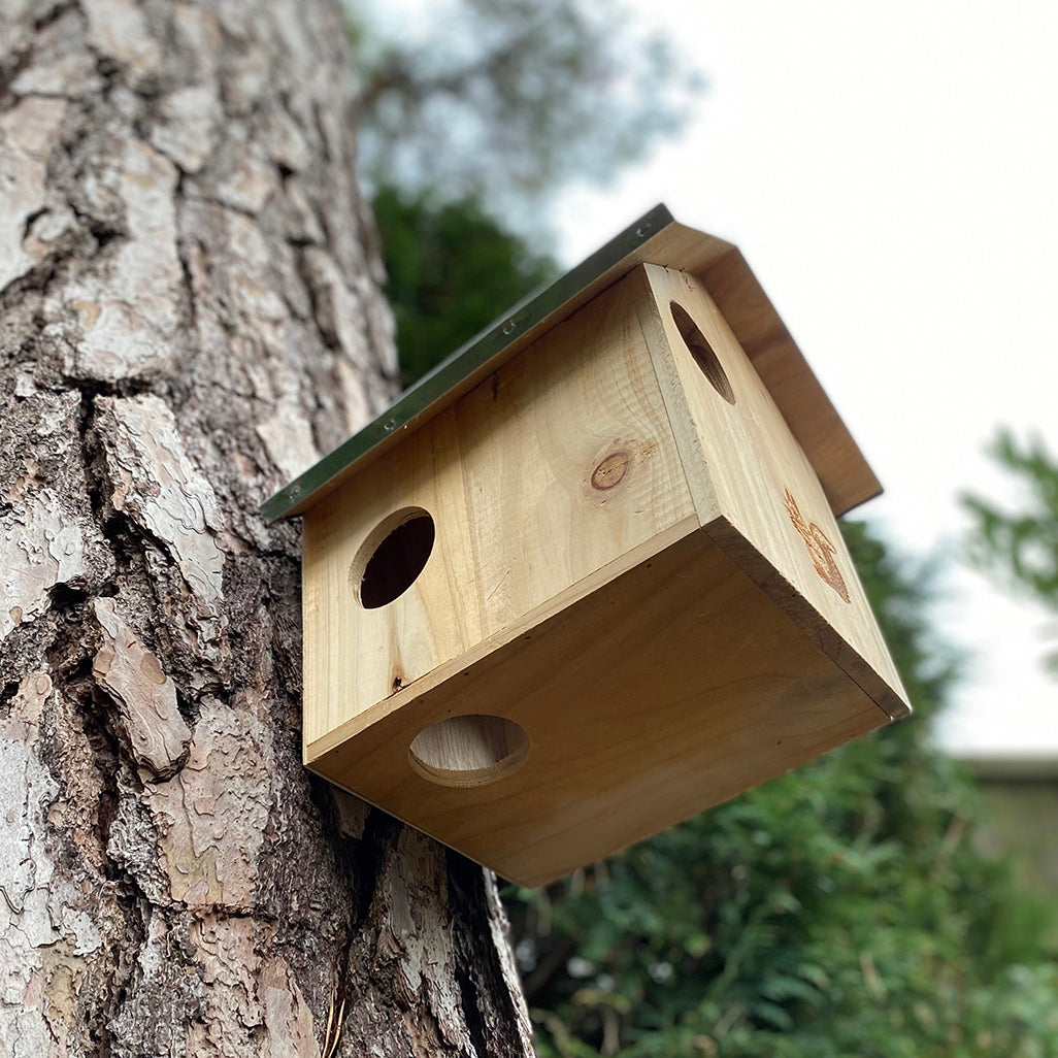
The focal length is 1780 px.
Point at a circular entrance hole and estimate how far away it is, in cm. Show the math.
Pixel: (469, 750)
Edges: (408, 757), (528, 744)
Span in the image = √((528 - 408)² + (757 - 744)²) = 121 px
Real span ≈ 6.4 cm
Depth = focal length × real span / span in the image = 1780 × 6.4 / 121 = 94.1 cm
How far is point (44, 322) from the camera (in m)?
1.098
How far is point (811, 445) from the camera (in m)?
1.045
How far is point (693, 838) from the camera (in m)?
1.426
